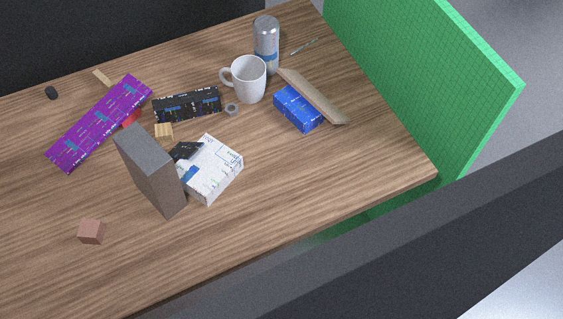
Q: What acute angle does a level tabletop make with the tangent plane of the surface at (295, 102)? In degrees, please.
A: Approximately 0 degrees
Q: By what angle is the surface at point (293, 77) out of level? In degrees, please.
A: Approximately 40 degrees
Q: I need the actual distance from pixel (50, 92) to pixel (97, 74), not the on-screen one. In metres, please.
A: Approximately 0.100 m
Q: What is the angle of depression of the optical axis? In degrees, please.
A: Approximately 59 degrees
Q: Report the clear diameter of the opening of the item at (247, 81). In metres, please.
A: Approximately 0.067 m
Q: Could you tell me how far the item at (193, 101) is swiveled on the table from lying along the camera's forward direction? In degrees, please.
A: Approximately 72 degrees
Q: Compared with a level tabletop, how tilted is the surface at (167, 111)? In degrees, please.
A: Approximately 90 degrees
